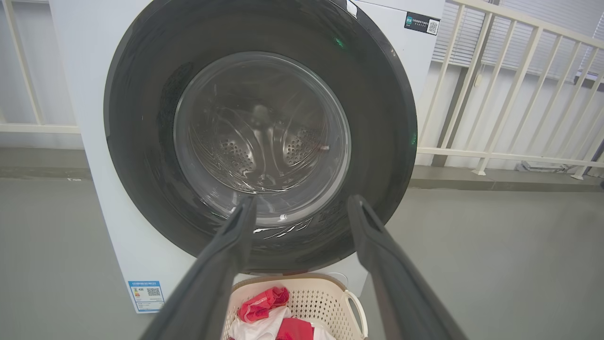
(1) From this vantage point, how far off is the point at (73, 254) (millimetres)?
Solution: approx. 638 mm
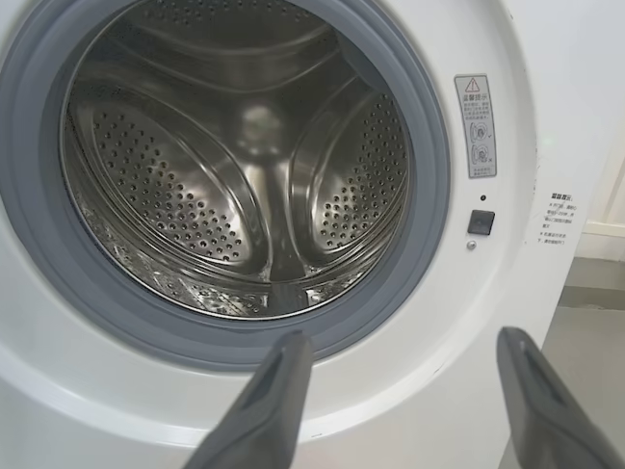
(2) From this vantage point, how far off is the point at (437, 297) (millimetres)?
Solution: approx. 420 mm
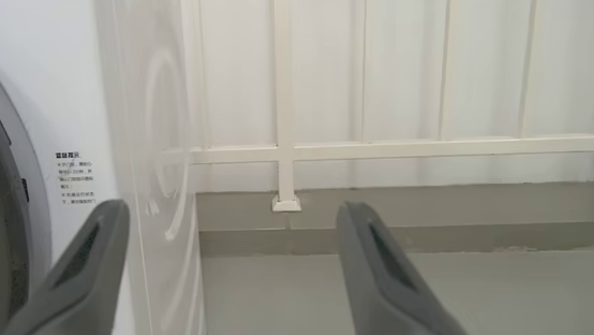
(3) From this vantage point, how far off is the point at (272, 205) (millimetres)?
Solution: approx. 1419 mm
